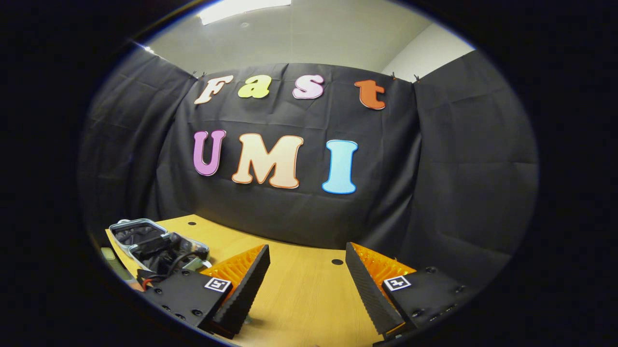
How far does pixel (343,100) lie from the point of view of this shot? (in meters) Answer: 0.82 meters
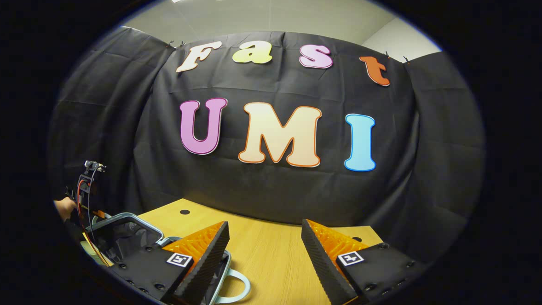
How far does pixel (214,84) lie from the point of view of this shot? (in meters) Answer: 0.69 meters
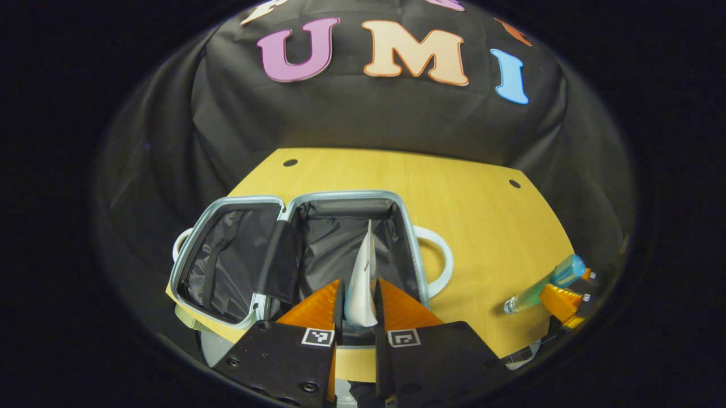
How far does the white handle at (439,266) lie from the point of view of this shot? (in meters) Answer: 0.31 meters
